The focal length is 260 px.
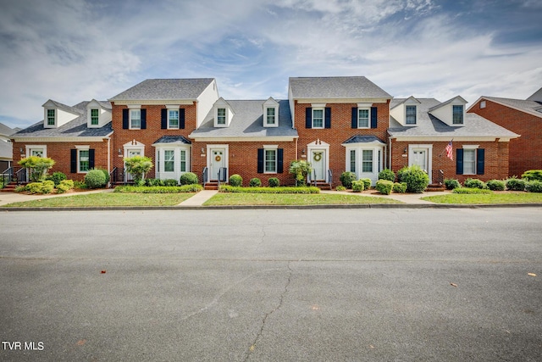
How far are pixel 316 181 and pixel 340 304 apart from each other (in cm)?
1604

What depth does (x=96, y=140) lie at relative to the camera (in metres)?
19.8

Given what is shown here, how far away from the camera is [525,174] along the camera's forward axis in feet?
62.5

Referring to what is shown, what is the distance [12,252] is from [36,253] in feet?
2.02

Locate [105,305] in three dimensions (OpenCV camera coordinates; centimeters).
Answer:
(-206, 155, 327)

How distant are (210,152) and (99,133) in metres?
8.80

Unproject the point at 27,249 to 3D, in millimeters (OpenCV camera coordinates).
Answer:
(-5102, 1437, 5520)

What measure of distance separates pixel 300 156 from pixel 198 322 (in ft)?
57.4

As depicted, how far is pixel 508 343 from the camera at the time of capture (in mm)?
2527

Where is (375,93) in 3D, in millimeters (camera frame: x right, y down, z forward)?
(7991, -6664, 20125)

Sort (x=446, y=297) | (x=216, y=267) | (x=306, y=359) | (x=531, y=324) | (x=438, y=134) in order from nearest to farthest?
(x=306, y=359) < (x=531, y=324) < (x=446, y=297) < (x=216, y=267) < (x=438, y=134)

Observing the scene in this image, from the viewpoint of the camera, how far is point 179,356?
2389 mm

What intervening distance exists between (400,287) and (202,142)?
697 inches

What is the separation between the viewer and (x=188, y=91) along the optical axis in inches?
840

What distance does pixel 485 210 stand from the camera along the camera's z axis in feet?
34.9

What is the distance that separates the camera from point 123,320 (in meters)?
2.96

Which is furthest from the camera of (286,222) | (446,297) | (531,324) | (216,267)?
(286,222)

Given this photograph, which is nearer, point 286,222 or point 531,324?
point 531,324

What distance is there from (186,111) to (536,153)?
28.2 m

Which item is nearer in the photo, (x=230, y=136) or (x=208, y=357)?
(x=208, y=357)

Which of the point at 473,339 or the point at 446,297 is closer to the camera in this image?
the point at 473,339

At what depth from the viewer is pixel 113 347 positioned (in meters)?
2.53

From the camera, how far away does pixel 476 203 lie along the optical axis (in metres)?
11.5
